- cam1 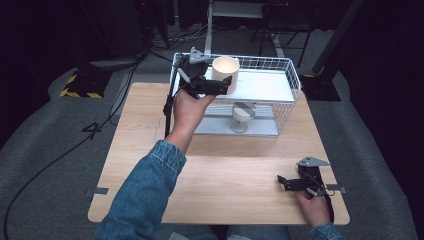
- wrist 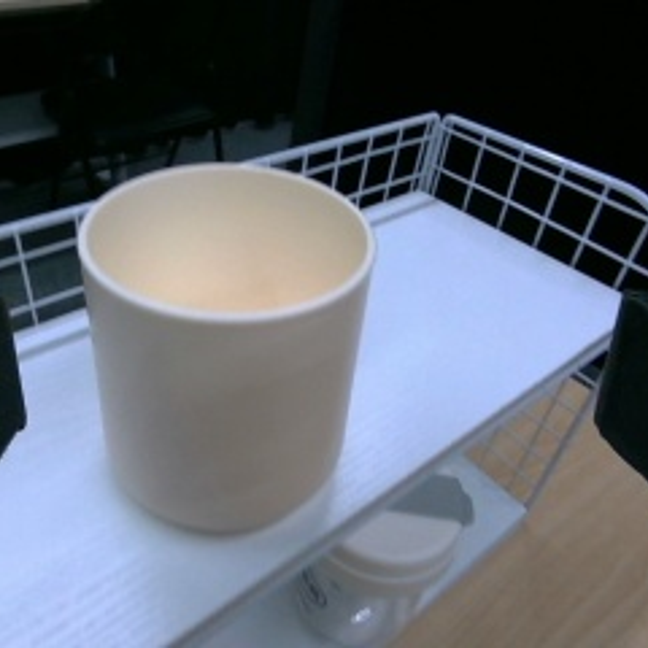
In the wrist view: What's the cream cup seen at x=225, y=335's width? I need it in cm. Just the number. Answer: 7.2
